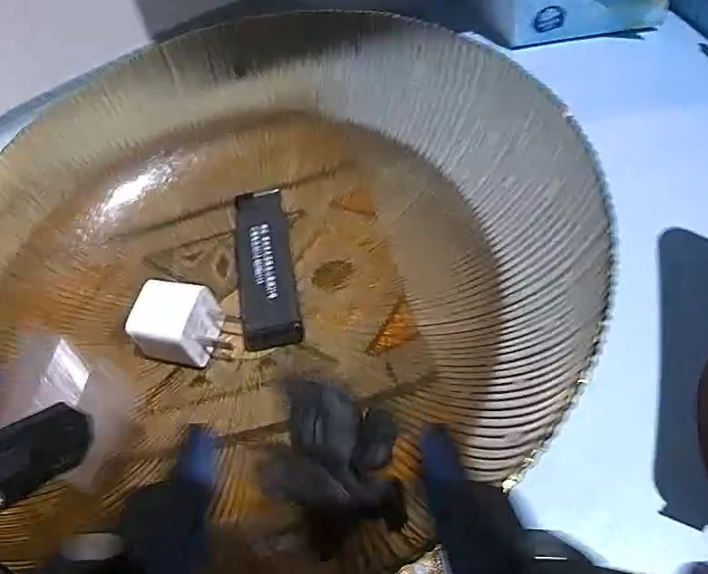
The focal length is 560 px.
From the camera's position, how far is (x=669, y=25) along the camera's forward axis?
352 mm

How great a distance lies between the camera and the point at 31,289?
9.20 inches

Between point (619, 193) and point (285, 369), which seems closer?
point (285, 369)

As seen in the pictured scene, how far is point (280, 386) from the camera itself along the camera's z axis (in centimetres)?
21.6

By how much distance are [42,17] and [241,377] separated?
0.988 feet

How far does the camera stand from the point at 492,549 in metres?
0.076

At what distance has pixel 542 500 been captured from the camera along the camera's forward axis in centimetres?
17.9

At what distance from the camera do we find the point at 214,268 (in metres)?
0.258

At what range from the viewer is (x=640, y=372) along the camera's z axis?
7.98 inches

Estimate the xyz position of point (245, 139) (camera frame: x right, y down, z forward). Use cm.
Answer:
(-5.8, -7.9, 28.9)

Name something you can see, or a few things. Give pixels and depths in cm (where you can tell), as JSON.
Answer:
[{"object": "black USB stick", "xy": [268, 271], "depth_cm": 23.5}, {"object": "amber ribbed glass plate", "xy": [497, 160]}]

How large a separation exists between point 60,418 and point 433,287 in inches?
6.23

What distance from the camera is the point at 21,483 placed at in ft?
0.350

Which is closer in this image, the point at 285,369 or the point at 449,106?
the point at 285,369

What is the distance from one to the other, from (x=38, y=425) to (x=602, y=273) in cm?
15.7

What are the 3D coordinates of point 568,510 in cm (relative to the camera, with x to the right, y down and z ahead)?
(7.7, 7.8, 17.6)

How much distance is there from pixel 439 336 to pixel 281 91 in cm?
15.4

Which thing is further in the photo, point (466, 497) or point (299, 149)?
point (299, 149)
